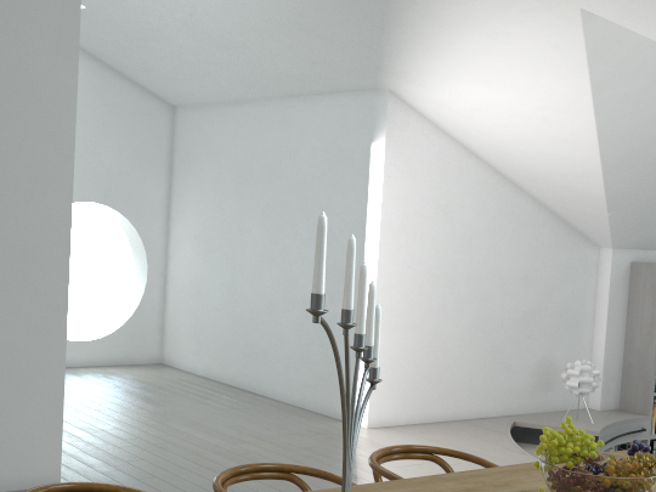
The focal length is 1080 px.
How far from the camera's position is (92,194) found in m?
10.4

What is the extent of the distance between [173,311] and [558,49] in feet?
18.0

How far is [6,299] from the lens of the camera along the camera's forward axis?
585 centimetres

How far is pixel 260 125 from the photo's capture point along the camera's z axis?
9.64 metres

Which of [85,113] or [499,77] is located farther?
[85,113]

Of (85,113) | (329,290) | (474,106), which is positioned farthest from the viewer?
(85,113)

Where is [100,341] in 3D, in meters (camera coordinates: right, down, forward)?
(-2.25, 0.95, 10.56)

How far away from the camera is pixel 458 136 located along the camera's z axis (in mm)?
8614

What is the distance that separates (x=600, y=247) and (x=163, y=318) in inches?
172

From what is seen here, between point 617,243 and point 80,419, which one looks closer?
point 80,419

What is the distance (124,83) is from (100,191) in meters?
1.09

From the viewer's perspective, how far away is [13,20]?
5.79 metres

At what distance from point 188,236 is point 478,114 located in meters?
3.68

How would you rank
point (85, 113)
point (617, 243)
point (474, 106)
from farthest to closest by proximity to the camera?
point (85, 113), point (617, 243), point (474, 106)

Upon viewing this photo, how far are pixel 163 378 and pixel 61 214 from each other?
4.30 m

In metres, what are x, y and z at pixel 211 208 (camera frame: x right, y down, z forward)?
(-1.11, -0.36, 10.28)

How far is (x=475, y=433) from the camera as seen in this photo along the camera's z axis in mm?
8413

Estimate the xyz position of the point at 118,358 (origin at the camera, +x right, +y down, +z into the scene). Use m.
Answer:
(-2.10, 1.13, 10.70)

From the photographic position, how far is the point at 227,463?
6902 millimetres

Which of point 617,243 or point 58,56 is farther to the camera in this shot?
point 617,243

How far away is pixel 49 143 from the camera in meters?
5.95

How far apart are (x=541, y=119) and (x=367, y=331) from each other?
507 centimetres

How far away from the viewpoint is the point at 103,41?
9815 mm
